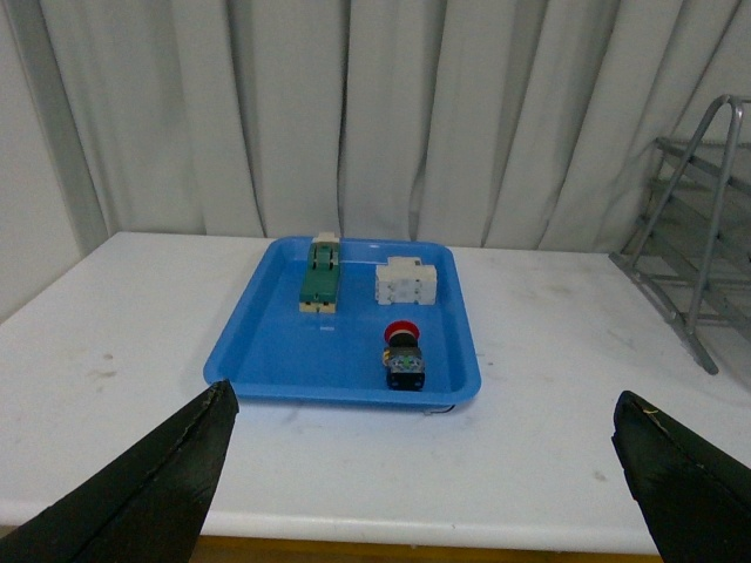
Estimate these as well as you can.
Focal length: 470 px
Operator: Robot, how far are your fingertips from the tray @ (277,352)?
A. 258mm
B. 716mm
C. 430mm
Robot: C.
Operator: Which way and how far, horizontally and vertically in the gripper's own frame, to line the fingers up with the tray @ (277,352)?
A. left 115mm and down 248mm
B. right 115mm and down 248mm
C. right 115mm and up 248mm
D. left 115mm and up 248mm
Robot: A.
